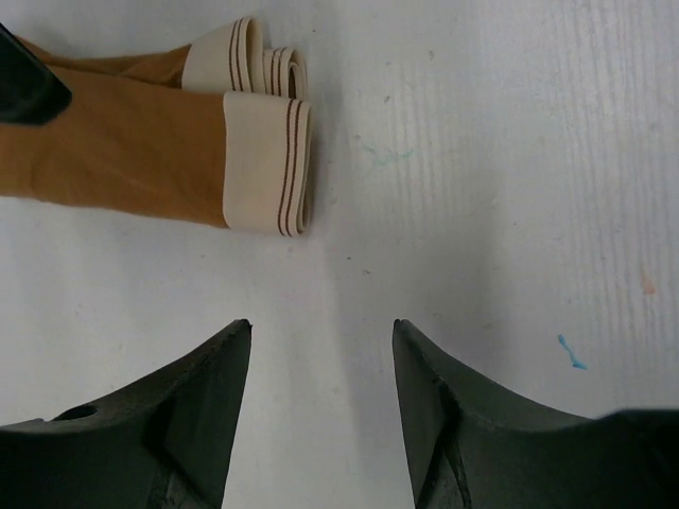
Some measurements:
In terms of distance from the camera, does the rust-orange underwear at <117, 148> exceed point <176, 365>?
Yep.
